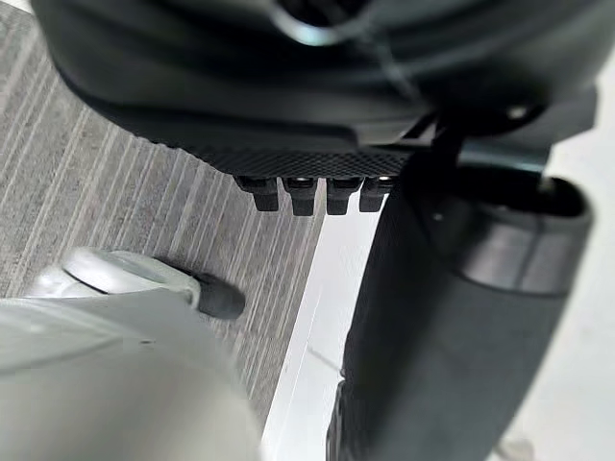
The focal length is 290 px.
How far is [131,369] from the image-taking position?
16.1cm

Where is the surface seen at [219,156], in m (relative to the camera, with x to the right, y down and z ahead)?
(-0.027, -0.023, 0.075)

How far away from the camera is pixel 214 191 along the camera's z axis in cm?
57.8

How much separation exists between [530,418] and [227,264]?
52.0 cm

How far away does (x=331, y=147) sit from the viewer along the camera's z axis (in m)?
0.055

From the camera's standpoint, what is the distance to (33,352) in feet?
0.455

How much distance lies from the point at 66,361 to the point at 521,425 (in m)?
0.286

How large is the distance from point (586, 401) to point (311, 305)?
45.5cm

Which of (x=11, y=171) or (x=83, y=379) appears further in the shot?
(x=11, y=171)

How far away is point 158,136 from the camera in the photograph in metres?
0.056

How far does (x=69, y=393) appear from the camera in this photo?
0.124 metres

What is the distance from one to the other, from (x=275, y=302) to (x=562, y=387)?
1.672 feet

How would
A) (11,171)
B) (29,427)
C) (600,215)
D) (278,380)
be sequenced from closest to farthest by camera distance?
(29,427)
(600,215)
(11,171)
(278,380)

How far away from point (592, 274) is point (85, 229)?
66.5 cm

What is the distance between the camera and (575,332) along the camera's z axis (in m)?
0.195

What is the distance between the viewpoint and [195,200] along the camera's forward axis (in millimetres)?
563

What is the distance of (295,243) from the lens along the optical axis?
0.647 m

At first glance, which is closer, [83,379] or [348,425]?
[348,425]

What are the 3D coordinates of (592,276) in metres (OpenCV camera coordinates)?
(0.186, 0.021, 0.197)

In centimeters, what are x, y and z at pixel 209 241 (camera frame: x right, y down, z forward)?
(-22.4, -0.8, 57.3)

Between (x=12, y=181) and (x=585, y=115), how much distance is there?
0.684 meters

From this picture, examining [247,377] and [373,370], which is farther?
[247,377]

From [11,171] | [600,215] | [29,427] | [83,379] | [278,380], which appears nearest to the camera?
[29,427]
